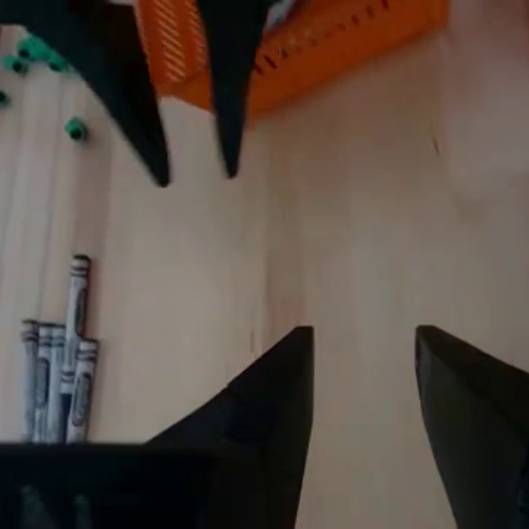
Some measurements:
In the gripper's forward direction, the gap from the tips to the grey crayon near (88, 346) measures 0.136 metres.
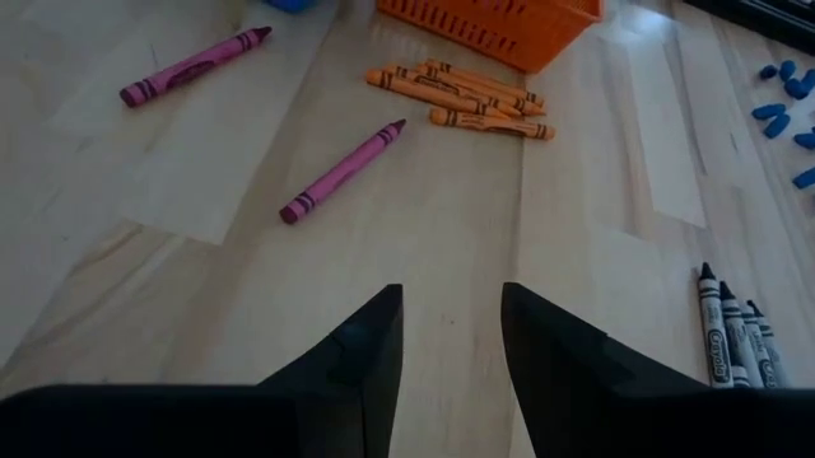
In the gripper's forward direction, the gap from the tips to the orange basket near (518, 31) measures 0.202 metres.
